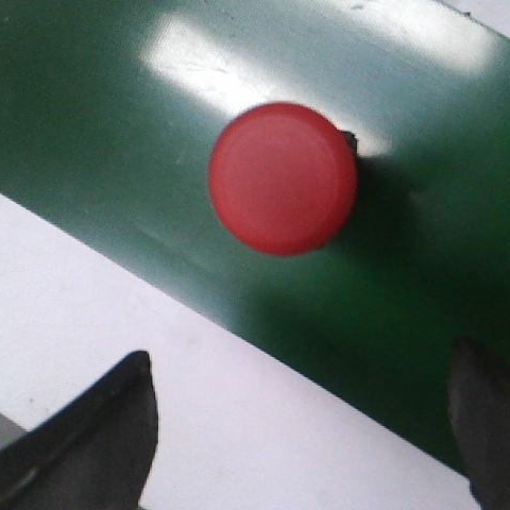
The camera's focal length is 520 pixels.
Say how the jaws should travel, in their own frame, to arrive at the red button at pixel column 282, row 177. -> 6 millimeters to the left, 45 millimeters up, 9 millimeters forward.
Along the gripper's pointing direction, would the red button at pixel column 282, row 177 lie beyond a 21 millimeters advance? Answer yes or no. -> No.
